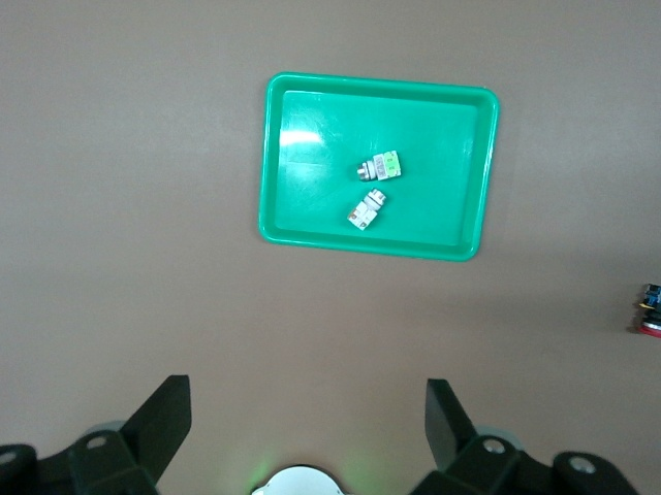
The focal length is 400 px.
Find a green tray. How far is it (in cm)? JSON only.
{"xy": [326, 124], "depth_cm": 60.8}
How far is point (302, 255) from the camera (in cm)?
64.6
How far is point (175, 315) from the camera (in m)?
0.676
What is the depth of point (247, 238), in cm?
64.6
